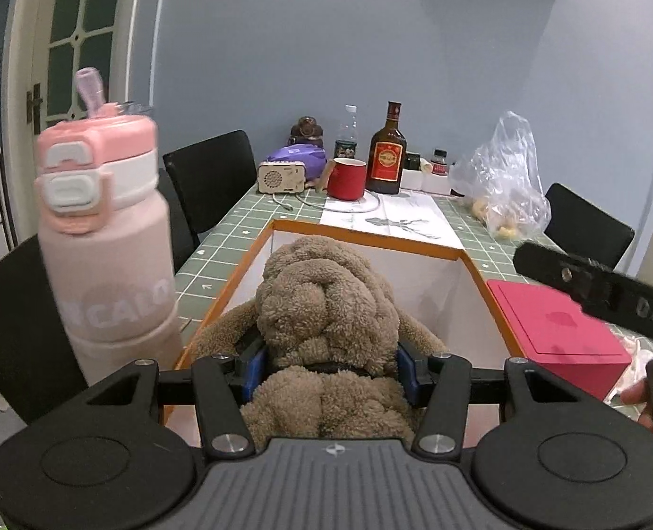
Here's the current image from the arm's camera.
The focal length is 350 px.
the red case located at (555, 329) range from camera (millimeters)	238
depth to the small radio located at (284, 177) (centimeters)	80.9
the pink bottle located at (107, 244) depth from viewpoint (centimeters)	14.3
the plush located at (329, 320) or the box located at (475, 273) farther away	box
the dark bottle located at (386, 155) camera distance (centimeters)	88.8
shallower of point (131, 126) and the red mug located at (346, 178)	point (131, 126)
